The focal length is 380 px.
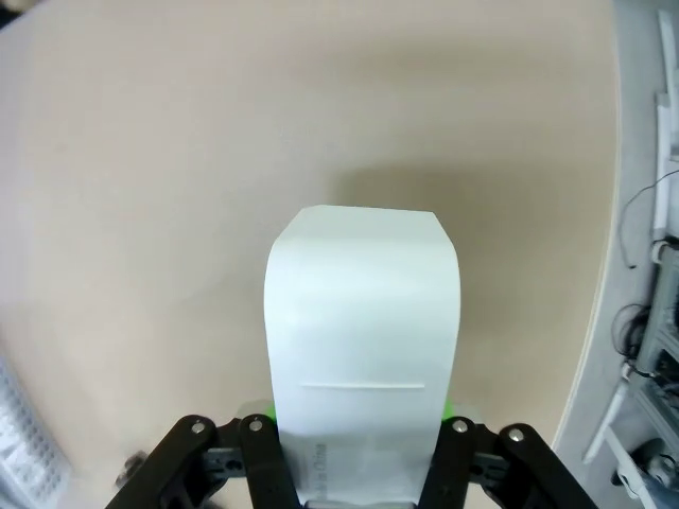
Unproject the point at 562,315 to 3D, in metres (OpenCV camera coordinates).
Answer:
(0.129, 0.031, 0.196)

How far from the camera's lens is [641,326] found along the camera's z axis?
1124mm

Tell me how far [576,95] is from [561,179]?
4.4 centimetres

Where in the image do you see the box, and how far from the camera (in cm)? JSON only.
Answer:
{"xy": [361, 351], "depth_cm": 8.2}

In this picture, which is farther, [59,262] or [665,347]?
[665,347]

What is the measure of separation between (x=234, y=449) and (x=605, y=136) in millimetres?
212

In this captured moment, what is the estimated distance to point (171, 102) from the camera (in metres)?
0.167

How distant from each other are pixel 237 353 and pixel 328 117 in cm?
14.3

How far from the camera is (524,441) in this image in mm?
89

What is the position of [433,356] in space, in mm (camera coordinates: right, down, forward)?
(21, 21, 82)

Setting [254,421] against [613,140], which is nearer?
[254,421]

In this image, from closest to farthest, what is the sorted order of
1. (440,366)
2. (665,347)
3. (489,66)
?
(440,366) → (489,66) → (665,347)

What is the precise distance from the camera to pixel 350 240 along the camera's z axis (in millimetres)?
83

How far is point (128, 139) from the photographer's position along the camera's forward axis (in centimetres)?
17.5

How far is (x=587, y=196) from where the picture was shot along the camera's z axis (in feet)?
0.559

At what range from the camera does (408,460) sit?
0.091m

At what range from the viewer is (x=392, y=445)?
0.090 m

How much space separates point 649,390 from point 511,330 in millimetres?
1385
